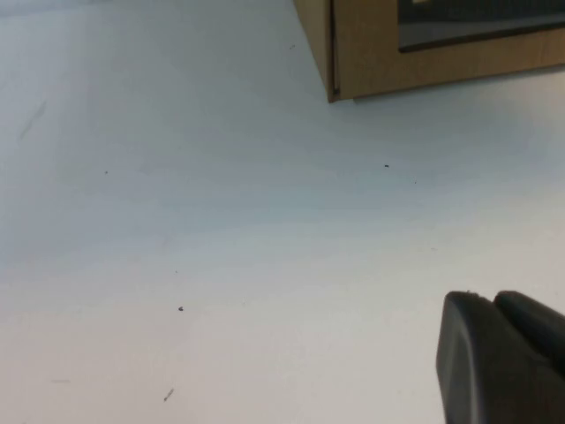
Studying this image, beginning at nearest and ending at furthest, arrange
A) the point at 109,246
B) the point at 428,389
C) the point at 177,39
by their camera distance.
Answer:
1. the point at 428,389
2. the point at 109,246
3. the point at 177,39

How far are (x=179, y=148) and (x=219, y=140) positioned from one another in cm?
3.4

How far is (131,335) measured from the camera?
0.985 feet

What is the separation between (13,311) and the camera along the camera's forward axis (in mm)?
327

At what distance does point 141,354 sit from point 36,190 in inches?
8.07

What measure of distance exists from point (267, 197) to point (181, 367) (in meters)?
0.143

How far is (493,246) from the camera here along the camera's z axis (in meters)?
0.317

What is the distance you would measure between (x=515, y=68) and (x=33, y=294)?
0.408 metres

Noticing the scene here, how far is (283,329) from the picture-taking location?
28.9 centimetres

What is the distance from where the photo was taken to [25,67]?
0.625m

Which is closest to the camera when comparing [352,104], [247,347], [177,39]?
[247,347]

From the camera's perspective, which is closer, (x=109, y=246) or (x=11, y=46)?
(x=109, y=246)

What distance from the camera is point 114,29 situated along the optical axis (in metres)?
0.682

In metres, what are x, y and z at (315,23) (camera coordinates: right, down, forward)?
(0.028, -0.175, 0.488)

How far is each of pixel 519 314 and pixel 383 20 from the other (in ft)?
1.180

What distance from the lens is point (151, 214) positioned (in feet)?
1.259

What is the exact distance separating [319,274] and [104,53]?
443 millimetres

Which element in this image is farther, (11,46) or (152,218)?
(11,46)

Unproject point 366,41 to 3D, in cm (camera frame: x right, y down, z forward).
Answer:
(6.5, -14.0, 42.8)

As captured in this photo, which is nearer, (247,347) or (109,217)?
(247,347)

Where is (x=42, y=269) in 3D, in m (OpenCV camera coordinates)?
(-0.157, 0.034, 0.352)

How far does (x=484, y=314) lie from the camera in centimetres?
10.4

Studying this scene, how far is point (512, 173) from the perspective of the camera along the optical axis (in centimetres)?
36.6
